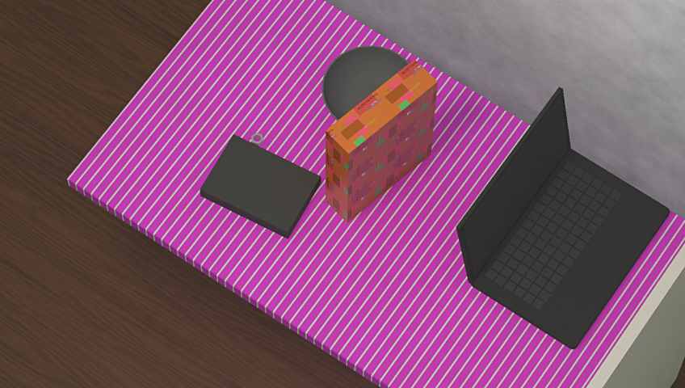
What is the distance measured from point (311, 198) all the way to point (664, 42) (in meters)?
0.664

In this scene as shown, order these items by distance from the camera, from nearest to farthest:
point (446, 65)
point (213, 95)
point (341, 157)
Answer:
1. point (341, 157)
2. point (213, 95)
3. point (446, 65)

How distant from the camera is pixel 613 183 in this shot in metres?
4.114

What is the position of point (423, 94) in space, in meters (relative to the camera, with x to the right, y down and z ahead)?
(0.133, -0.162, 3.890)

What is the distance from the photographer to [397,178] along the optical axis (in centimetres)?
410.7

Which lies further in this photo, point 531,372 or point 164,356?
point 164,356

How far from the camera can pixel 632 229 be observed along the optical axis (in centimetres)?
407.8

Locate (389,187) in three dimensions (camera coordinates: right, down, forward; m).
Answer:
(0.082, -0.011, 4.117)

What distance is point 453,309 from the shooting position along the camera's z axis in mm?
4027

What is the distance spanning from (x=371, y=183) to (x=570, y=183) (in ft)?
1.172

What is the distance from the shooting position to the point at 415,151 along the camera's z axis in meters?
4.074

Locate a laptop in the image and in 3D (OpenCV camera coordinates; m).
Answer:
[555,231], at (0.366, 0.065, 4.075)

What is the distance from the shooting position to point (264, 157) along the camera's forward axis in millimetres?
4110

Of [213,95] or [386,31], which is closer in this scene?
[213,95]

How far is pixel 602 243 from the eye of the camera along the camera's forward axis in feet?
13.341

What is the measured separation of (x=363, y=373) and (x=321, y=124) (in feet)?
1.523

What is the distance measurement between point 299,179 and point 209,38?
1.099ft

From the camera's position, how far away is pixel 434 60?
14.841 ft
